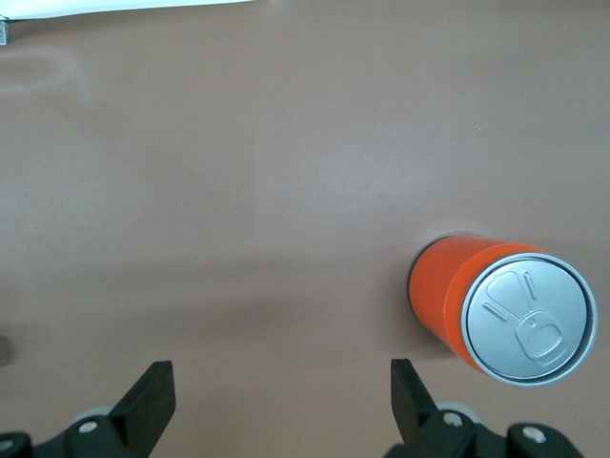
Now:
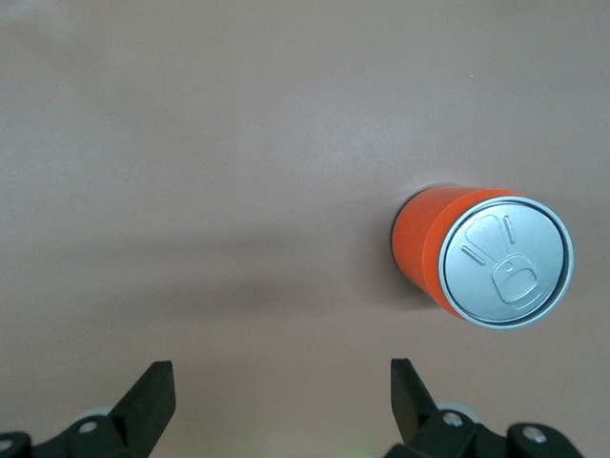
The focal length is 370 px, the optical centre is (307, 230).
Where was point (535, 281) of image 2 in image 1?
[559, 338]
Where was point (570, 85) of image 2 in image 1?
[577, 137]
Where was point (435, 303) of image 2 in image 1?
[455, 356]
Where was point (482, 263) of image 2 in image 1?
[505, 320]
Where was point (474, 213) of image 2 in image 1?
[494, 269]
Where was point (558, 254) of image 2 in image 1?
[581, 310]
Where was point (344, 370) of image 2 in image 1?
[363, 423]
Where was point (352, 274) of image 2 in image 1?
[369, 323]
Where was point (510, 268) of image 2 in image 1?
[533, 324]
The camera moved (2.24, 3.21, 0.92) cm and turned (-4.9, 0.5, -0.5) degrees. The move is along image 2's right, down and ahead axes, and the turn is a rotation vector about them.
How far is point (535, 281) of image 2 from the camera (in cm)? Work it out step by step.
In image 1: (559, 338)
Lens distortion: small
Corrected for the turn = (559, 338) rotated by (4.9, -0.5, 0.5) degrees = (548, 306)
Parallax in y = 306 − 281 = 25 px
Pixels from centre = 306 − 230 = 76 px
Depth = (focal length × move down − pixels from centre × move ahead) ÷ parallax = (370 × 3.21 − 76 × 0.92) ÷ 25 = (1187.7 − 69.92) ÷ 25 = 1117.78 ÷ 25 = 44.7 cm
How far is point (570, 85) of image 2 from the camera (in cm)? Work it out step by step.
In image 1: (577, 137)
Lens distortion: small
Corrected for the turn = (577, 137) rotated by (4.9, -0.5, 0.5) degrees = (580, 106)
Parallax in y = 106 − 85 = 21 px
Pixels from centre = 106 − 230 = -124 px
Depth = (focal length × move down − pixels from centre × move ahead) ÷ parallax = (370 × 3.21 − (-124) × 0.92) ÷ 21 = (1187.7 − (-114.08)) ÷ 21 = 1301.78 ÷ 21 = 62.0 cm
